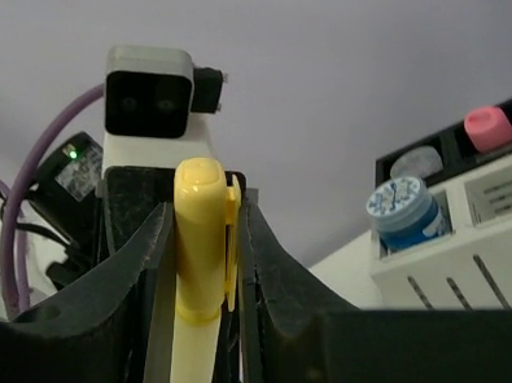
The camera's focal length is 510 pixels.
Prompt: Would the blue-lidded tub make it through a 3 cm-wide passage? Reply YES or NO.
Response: NO

